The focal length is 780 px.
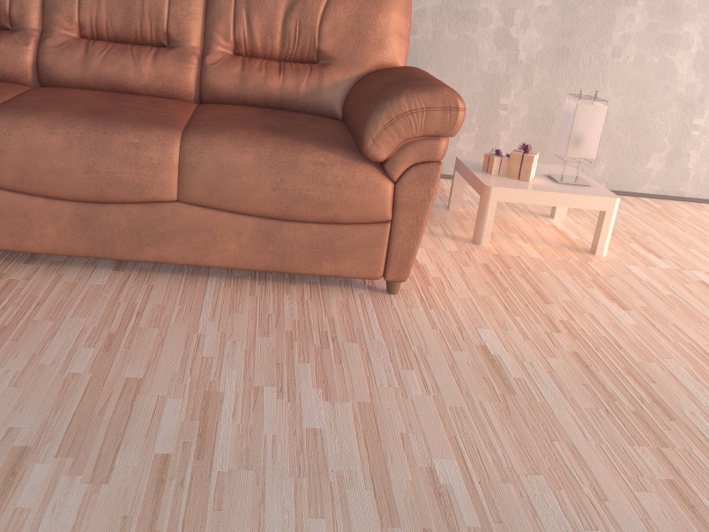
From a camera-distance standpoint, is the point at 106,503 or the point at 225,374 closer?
the point at 106,503

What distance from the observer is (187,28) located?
9.08 ft

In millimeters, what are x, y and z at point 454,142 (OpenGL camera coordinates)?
(519, 640, -4094)

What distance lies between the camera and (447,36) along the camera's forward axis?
390 cm

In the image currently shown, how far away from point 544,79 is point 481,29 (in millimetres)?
423

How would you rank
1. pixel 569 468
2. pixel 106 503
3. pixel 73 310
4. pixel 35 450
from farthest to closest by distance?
pixel 73 310 → pixel 569 468 → pixel 35 450 → pixel 106 503

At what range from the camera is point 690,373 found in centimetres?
219

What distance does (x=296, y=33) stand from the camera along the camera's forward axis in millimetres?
2830

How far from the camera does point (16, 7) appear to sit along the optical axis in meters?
2.69

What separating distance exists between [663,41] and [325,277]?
250cm

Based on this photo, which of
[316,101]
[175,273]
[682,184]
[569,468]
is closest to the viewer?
[569,468]

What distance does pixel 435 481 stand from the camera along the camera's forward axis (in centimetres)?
155

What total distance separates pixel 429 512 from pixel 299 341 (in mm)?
728

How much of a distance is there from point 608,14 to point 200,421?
126 inches

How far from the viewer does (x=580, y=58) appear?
4.01 meters

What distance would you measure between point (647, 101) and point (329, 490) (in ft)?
10.9

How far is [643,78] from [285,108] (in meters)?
2.18

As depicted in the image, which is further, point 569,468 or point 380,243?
point 380,243

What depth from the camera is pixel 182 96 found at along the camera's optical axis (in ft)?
9.06

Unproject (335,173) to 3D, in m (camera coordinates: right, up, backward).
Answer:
(-0.06, 0.27, -2.28)

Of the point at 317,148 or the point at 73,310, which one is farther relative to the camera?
the point at 317,148

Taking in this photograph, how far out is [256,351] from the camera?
199 centimetres

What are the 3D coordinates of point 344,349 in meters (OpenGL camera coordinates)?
(-0.03, -0.22, -2.06)
